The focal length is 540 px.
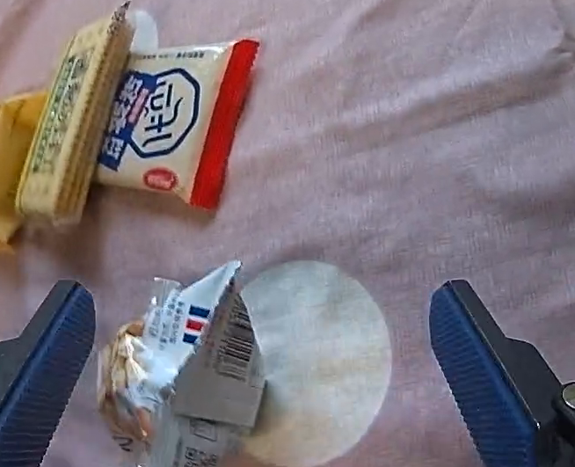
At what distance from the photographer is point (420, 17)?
188mm

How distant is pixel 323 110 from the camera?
0.650 feet

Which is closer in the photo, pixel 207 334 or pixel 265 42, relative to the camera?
pixel 207 334

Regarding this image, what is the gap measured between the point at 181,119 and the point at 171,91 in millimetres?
17

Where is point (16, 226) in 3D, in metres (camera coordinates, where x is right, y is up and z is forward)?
(-0.138, 0.000, 0.253)

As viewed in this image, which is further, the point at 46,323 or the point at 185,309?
the point at 185,309

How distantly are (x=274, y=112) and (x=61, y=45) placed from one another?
0.164 m

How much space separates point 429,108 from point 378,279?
2.38 inches

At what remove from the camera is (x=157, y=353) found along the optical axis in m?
0.143

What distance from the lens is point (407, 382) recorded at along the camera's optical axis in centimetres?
16.1

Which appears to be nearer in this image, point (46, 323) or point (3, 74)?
point (46, 323)

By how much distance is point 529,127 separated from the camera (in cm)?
16.1

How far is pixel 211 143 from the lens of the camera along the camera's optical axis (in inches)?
8.27

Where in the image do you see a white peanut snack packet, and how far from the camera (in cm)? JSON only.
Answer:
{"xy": [180, 376], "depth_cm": 14.0}

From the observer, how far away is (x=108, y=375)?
146 millimetres

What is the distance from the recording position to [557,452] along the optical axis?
0.071 meters

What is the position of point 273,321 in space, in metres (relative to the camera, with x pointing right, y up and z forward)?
(-0.005, -0.031, 0.187)

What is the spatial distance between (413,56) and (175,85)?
100 mm
